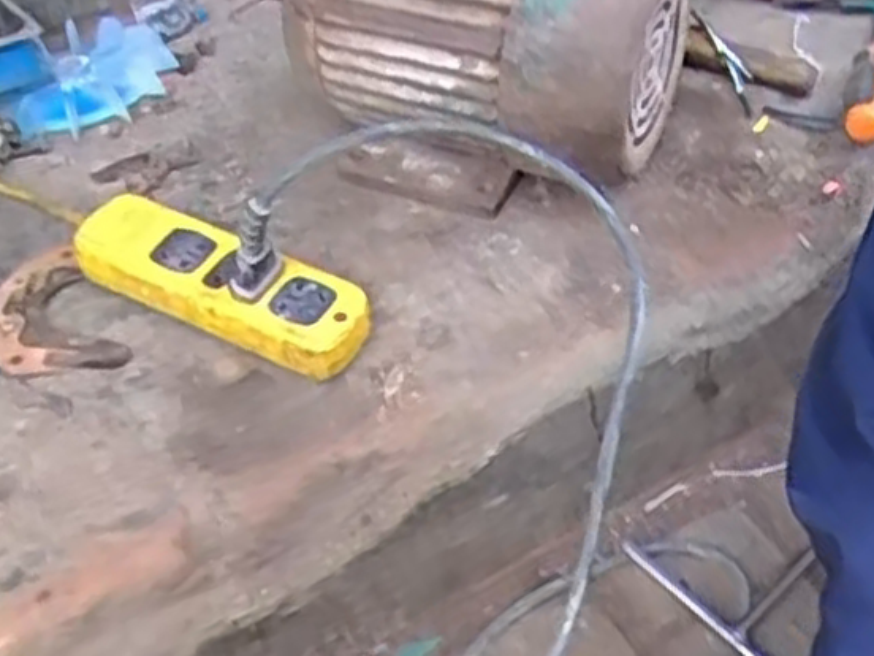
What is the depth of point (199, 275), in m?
0.629
